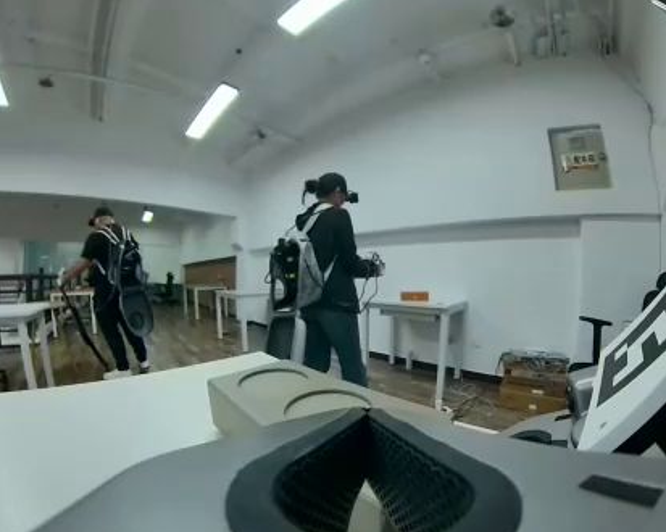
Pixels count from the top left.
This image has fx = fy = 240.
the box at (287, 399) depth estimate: 8 inches
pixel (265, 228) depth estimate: 161 inches
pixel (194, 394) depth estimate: 13 inches
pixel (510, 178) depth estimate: 66 inches
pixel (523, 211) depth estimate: 64 inches
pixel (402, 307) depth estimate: 73 inches
